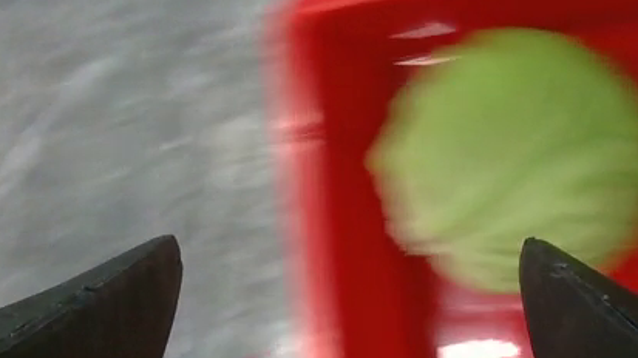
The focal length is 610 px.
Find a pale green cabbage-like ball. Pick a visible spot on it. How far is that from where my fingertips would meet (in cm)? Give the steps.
Where the fingertips would meet: at (347, 255), depth: about 14.9 cm
Pale green cabbage-like ball: at (513, 141), depth: about 19.8 cm
Ahead = object depth - fingertip depth = 19.8 - 14.9 = 4.9 cm
Right of the fingertips: about 5.3 cm
Down from the fingertips: about -3.1 cm
Distance = sqrt(ahead^2 + right^2 + down^2) = sqrt(4.9^2 + 5.3^2 + (-3.1)^2) = 7.9 cm
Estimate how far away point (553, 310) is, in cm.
12.5
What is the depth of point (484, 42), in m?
0.217
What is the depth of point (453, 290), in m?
0.290
